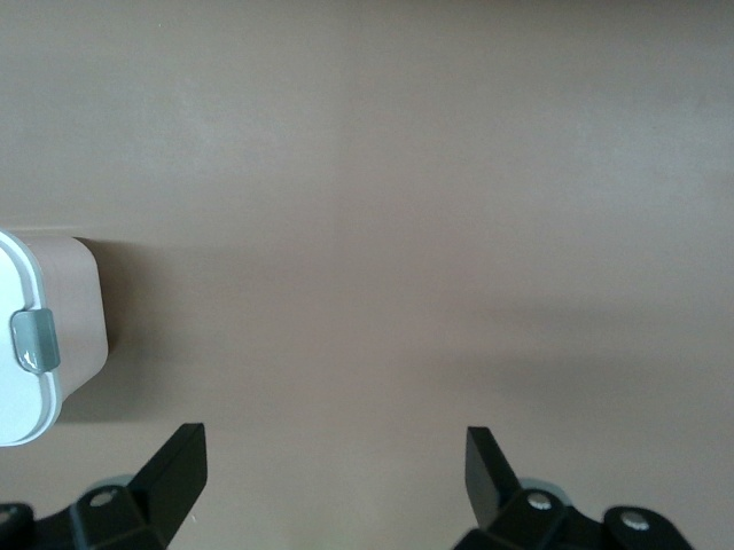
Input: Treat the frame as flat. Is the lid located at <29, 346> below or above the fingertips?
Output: above
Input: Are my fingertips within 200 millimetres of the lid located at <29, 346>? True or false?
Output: false
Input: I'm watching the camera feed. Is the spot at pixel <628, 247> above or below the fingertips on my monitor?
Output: above
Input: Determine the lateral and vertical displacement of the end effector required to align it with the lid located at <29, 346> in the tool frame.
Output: left: 324 millimetres, down: 41 millimetres
